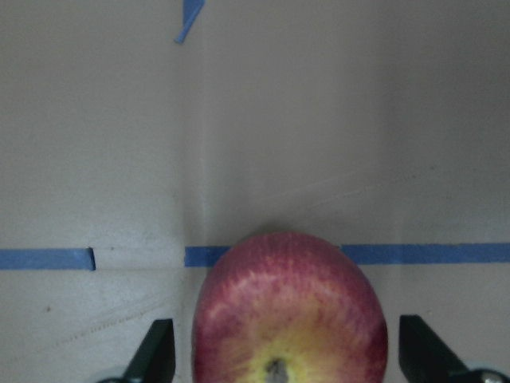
**Question:** In the image, to point at the red apple seen at x=288, y=312, up or down for the end effector?
A) up
B) down
**Answer:** A) up

